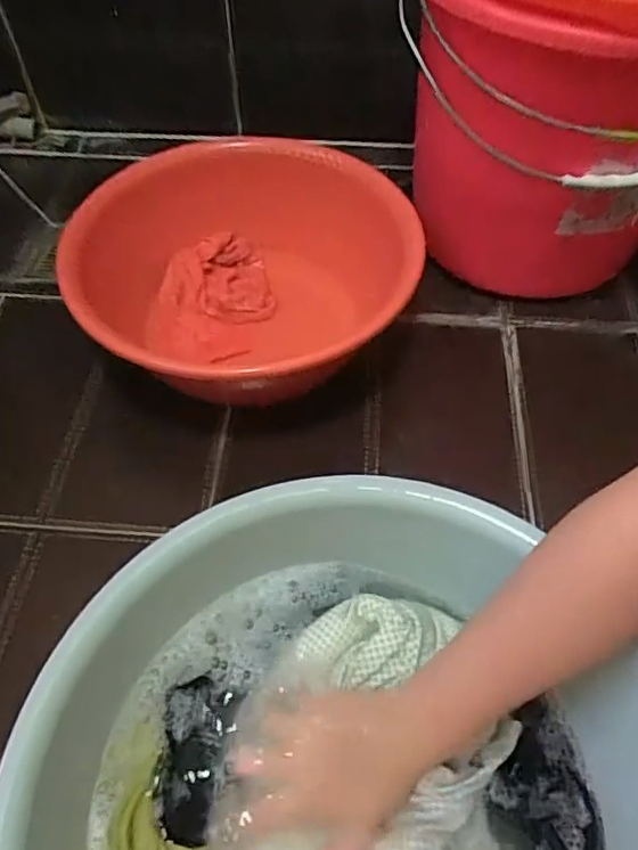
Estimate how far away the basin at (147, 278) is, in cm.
67.1
